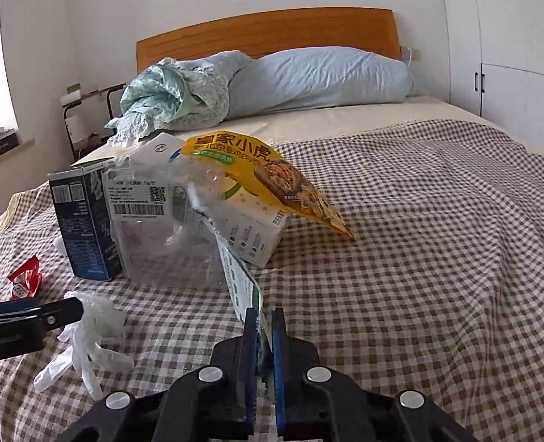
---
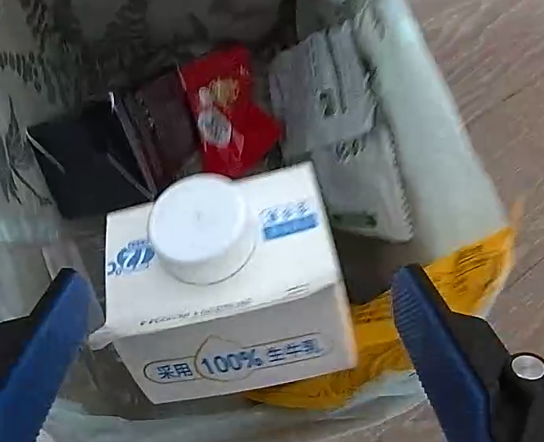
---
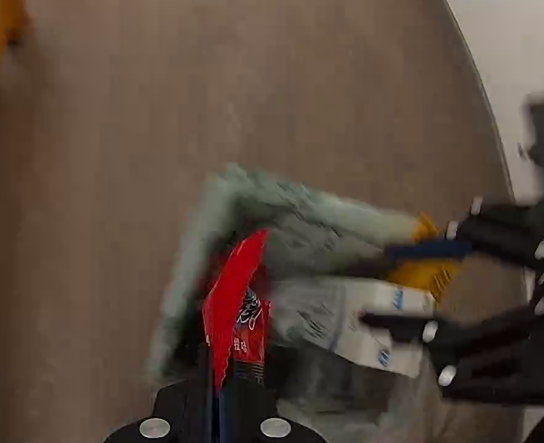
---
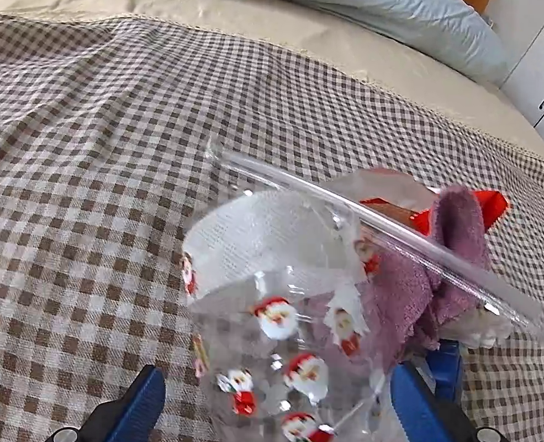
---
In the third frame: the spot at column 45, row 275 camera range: 0.442 m
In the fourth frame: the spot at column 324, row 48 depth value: 0.524 m
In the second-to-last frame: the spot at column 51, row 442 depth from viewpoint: 0.381 m
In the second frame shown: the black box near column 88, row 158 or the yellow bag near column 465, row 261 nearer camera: The yellow bag
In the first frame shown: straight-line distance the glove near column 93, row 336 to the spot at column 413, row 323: 0.268 m
